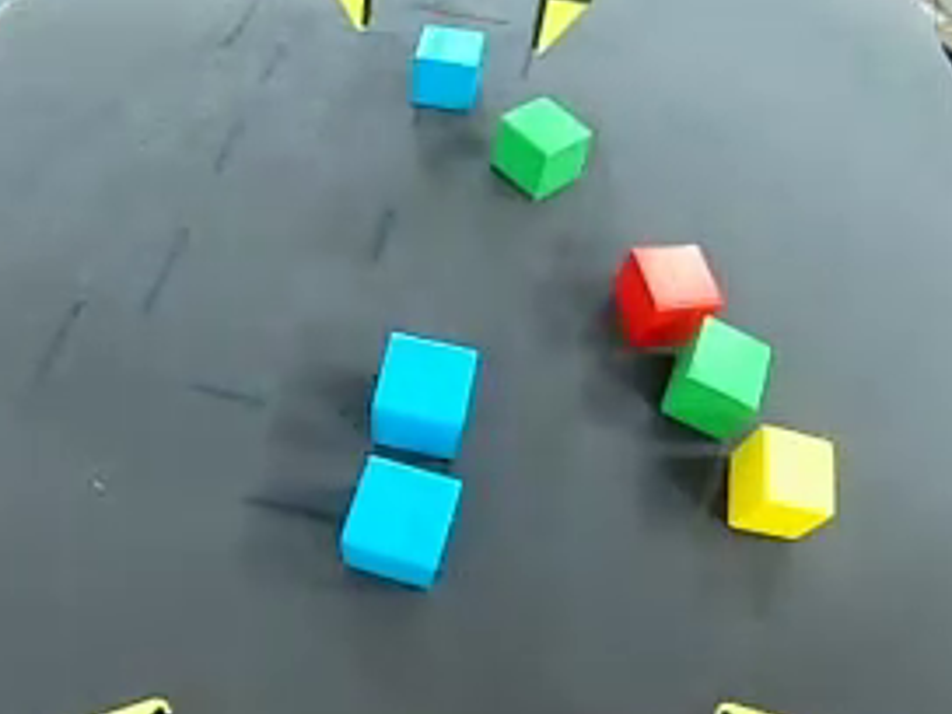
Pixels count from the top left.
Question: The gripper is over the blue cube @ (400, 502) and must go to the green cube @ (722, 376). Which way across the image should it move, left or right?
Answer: Right.

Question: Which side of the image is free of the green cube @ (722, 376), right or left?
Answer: Left.

